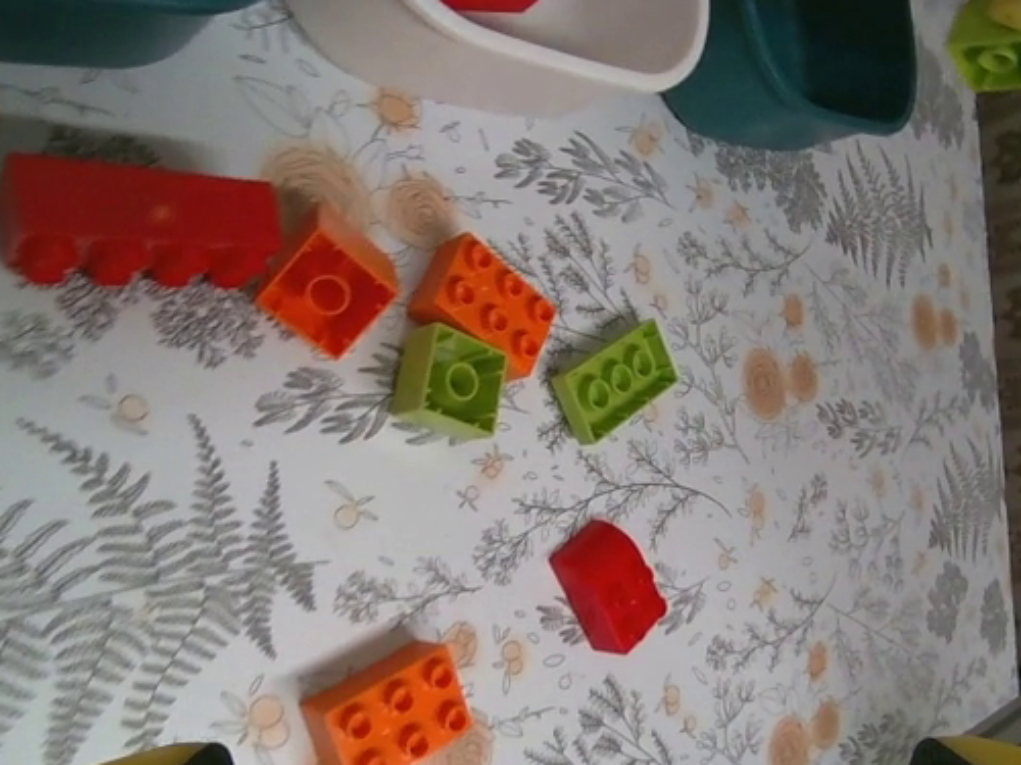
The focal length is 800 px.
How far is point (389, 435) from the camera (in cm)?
28.0
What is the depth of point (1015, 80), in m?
0.311
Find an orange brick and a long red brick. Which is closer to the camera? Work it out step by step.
Orange brick: pixel (386, 715), depth ≈ 25.3 cm
Long red brick: pixel (137, 217), depth ≈ 19.9 cm
Compare the depths: 19.9 < 25.3
Closer to the camera: long red brick
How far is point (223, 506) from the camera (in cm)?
24.1
